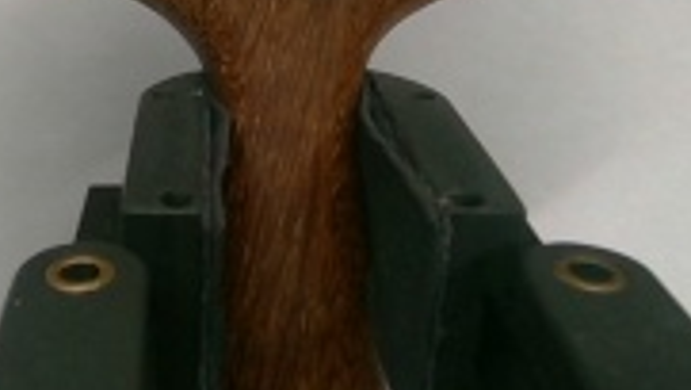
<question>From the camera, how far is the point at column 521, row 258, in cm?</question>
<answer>7.6 cm, roughly.</answer>
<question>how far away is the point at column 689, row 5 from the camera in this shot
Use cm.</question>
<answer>Around 20.9 cm.</answer>
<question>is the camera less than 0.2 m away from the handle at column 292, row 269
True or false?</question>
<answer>true</answer>
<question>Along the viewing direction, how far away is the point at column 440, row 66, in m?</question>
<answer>Around 0.187 m.</answer>
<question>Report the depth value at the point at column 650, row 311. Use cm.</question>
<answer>7.1 cm, roughly.</answer>
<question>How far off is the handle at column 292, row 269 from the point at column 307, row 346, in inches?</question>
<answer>It comes to 0.3 in.</answer>
